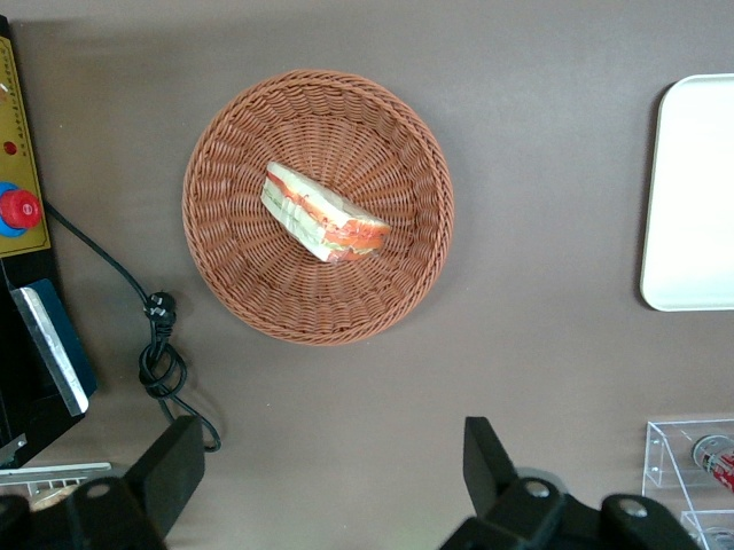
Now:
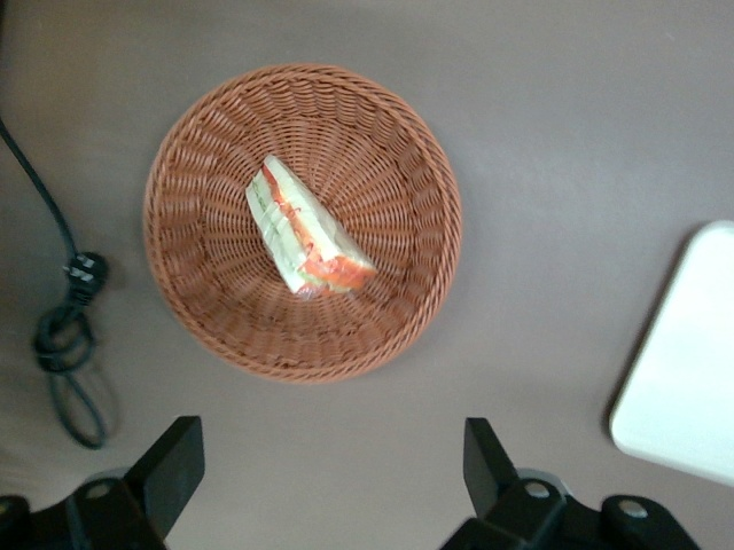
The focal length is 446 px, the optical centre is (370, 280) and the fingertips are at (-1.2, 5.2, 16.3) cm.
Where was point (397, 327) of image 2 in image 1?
[422, 267]
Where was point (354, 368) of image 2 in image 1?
[398, 312]
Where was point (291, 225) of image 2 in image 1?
[305, 209]
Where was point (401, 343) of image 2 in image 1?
[429, 278]
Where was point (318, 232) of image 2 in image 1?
[327, 207]
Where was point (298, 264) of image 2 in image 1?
[320, 237]
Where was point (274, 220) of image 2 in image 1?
[290, 211]
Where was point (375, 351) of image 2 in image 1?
[410, 293]
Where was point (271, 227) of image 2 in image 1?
[290, 218]
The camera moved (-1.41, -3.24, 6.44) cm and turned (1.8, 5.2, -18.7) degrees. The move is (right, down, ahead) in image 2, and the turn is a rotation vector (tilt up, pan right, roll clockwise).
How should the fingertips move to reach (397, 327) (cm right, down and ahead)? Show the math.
Match in image 1: (422, 267)
Lens distortion: small
Corrected for the turn = (422, 267) rotated by (-1.8, -5.2, 18.7) degrees = (381, 292)
Disparity in y = 292 − 327 = -35 px
Pixels from centre = 292 − 280 = 12 px
Depth = (focal length × move down − pixels from centre × move ahead) / disparity = (446 × (-3.24) − 12 × 6.44) / (-35) = (-1445.04 − 77.28) / (-35) = -1522.32 / (-35) = 43.5 cm
Right of the camera = (x − centre x) × depth / focal length = (397 − 370) × 43.5 / 446 = 2.6 cm
Down from the camera = (y − centre y) × depth / focal length = (327 − 280) × 43.5 / 446 = 4.6 cm
From the fingertips = (right, down, depth) − fingertips = (2.6, 4.6, 43.5) − (-1.2, 5.2, 16.3) = (3.8, -0.6, 27.2) cm
Would the fingertips close on that exact spot? no
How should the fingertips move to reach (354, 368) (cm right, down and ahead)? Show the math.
Match in image 1: (398, 312)
Lens distortion: small
Corrected for the turn = (398, 312) rotated by (-1.8, -5.2, 18.7) degrees = (344, 327)
Disparity in y = 327 − 368 = -41 px
Pixels from centre = 327 − 280 = 47 px
Depth = (focal length × move down − pixels from centre × move ahead) / disparity = (446 × (-3.24) − 47 × 6.44) / (-41) = (-1445.04 − 302.68) / (-41) = -1747.72 / (-41) = 42.6 cm
Right of the camera = (x − centre x) × depth / focal length = (354 − 370) × 42.6 / 446 = -1.5 cm
Down from the camera = (y − centre y) × depth / focal length = (368 − 280) × 42.6 / 446 = 8.4 cm
From the fingertips = (right, down, depth) − fingertips = (-1.5, 8.4, 42.6) − (-1.2, 5.2, 16.3) = (-0.3, 3.2, 26.3) cm
Would the fingertips close on that exact spot? no
